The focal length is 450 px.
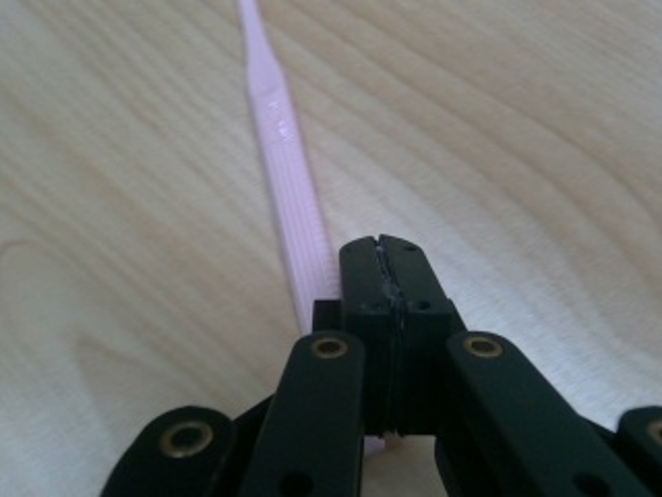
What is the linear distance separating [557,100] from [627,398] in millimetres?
85

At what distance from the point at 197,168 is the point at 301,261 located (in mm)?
46

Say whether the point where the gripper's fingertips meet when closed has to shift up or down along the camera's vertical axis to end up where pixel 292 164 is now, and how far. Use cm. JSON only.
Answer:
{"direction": "up", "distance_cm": 3.4}

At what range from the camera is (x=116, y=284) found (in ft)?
0.424

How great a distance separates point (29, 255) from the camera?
13.6cm

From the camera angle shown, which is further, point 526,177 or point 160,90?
point 160,90

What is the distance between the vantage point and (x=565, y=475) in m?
0.047

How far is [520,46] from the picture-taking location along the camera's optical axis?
141mm

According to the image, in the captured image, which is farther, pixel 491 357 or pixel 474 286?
pixel 474 286

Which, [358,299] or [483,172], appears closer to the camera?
[358,299]

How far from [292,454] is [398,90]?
4.66 inches

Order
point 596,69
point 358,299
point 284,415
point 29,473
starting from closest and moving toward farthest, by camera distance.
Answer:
point 284,415, point 358,299, point 29,473, point 596,69

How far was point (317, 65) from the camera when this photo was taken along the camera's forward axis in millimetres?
147

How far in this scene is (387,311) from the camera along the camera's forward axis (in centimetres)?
7.9

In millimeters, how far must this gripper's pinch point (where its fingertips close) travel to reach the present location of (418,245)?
20

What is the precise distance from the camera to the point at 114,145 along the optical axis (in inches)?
5.72

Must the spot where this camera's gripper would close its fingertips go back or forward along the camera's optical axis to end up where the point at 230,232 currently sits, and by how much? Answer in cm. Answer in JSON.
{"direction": "forward", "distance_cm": 1.8}

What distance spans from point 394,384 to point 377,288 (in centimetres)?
1.8

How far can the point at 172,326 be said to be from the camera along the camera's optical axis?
0.123 m

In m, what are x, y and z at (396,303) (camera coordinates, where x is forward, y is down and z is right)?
(0.082, 0.010, 0.012)

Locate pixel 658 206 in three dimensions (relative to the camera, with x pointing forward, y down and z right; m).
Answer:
(0.119, -0.011, 0.089)

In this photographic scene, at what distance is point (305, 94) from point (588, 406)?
11.8cm

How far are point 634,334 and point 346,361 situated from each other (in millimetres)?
83

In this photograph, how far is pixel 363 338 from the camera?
0.257 ft

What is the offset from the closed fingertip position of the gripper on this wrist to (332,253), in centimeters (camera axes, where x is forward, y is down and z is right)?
(1.0, -0.7, -1.0)

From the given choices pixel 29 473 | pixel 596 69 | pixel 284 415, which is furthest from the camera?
pixel 596 69

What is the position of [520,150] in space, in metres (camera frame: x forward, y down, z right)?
(0.129, -0.028, 0.055)
